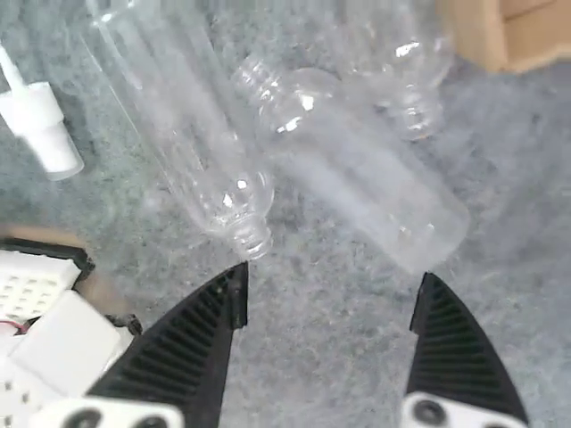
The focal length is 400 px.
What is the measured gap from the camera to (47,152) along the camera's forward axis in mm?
189

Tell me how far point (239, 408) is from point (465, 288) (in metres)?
0.175

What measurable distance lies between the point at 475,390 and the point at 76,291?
0.768 ft

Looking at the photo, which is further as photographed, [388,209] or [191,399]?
[388,209]

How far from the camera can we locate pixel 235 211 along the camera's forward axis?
0.690ft

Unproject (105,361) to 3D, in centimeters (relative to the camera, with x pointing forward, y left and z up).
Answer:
(23.8, 11.1, -8.6)

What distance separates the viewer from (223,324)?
11.1cm

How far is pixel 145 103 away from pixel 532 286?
0.219 meters

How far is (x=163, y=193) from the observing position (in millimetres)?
209

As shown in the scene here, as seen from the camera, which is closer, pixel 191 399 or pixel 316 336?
pixel 191 399

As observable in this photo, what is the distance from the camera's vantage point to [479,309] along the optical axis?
0.227 meters

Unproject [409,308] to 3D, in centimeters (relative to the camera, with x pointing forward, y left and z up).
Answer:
(23.1, -6.6, -5.4)

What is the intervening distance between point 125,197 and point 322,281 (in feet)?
0.378

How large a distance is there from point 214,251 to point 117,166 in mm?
67

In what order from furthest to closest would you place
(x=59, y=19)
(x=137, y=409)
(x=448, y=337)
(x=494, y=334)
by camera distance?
1. (x=494, y=334)
2. (x=59, y=19)
3. (x=448, y=337)
4. (x=137, y=409)

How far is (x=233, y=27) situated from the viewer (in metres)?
0.170

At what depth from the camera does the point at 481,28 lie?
11.6 centimetres

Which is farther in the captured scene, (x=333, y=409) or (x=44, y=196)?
(x=333, y=409)

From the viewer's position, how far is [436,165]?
191 mm

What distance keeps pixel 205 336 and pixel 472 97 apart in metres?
0.149

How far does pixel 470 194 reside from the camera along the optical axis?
19.6 centimetres

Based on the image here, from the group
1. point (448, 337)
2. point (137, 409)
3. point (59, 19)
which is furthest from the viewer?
point (59, 19)

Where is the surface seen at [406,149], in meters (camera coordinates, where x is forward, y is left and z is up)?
(0.188, -0.052, 0.031)
